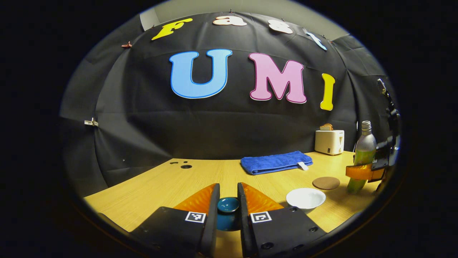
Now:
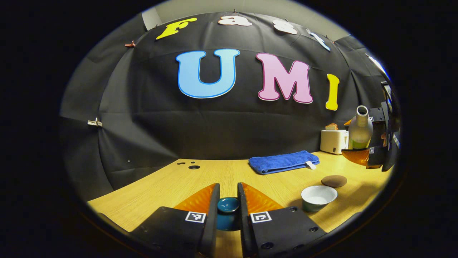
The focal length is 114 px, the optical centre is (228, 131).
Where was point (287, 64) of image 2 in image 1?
[280, 63]
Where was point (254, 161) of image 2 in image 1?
[245, 161]
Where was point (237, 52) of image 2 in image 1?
[230, 52]
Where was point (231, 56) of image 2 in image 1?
[224, 56]
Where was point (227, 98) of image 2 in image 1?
[218, 98]
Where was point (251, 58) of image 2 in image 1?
[243, 58]
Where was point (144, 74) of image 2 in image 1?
[139, 75]
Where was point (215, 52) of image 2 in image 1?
[208, 52]
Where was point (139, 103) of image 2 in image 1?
[133, 104]
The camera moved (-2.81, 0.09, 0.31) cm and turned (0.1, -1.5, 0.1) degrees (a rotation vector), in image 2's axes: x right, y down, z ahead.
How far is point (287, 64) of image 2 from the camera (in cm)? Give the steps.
In image 1: (280, 63)
Lens distortion: too large to triangulate
Depth: about 50.7 cm
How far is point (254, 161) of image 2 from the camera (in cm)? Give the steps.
In image 1: (245, 161)
Lens distortion: too large to triangulate
Depth: about 55.7 cm
